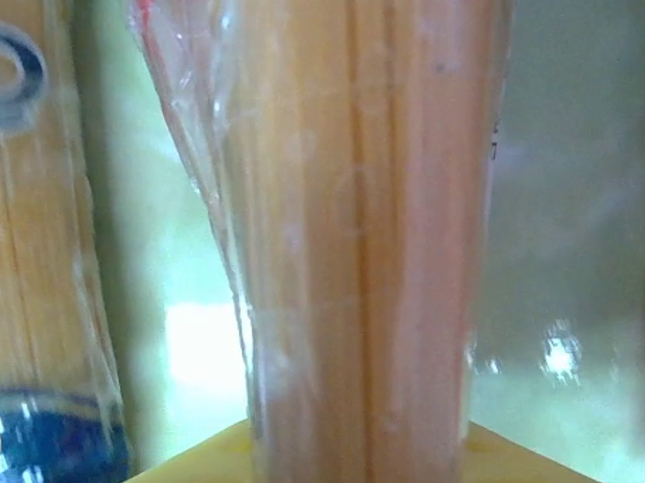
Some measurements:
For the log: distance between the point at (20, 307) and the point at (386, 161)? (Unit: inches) Somewhere around 3.2 inches.
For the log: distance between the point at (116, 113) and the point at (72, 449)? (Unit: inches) Somewhere around 2.7 inches.
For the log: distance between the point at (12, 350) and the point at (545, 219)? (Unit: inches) Somewhere around 4.1 inches.
